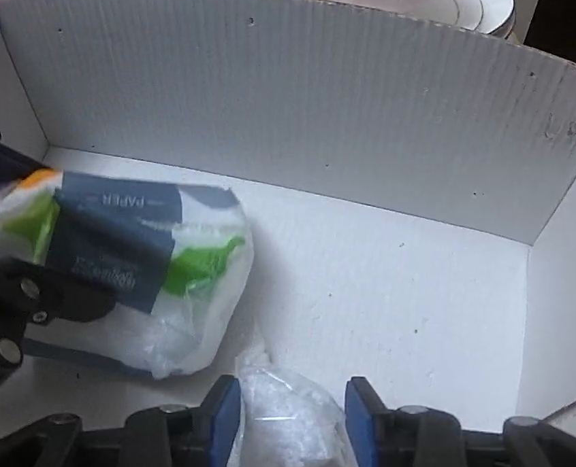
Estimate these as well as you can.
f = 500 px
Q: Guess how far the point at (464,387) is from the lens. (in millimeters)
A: approximately 197 millimetres
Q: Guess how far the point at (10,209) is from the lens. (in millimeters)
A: approximately 155 millimetres
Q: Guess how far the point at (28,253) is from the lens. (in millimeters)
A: approximately 156 millimetres
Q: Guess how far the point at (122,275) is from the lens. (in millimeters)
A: approximately 169 millimetres
